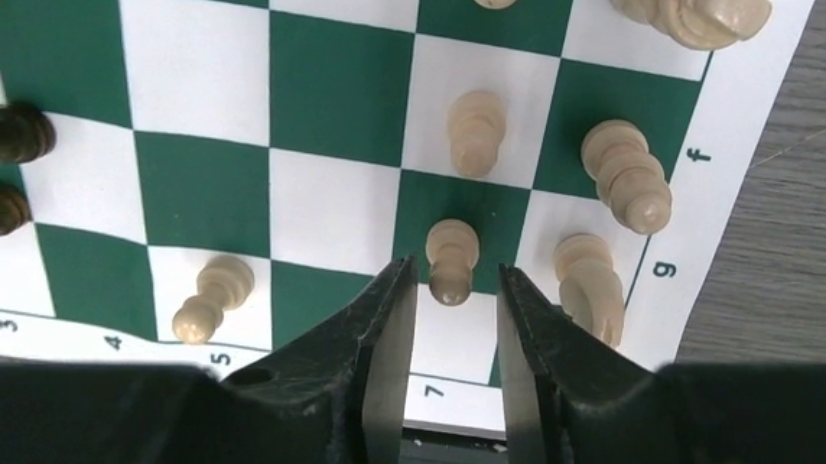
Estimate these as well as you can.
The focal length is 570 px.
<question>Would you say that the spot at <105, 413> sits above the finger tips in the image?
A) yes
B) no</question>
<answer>B) no</answer>
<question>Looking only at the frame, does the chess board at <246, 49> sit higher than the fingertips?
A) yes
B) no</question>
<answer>A) yes</answer>
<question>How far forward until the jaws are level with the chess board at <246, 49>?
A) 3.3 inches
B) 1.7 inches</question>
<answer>B) 1.7 inches</answer>
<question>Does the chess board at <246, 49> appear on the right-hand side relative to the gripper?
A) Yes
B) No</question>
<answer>B) No</answer>
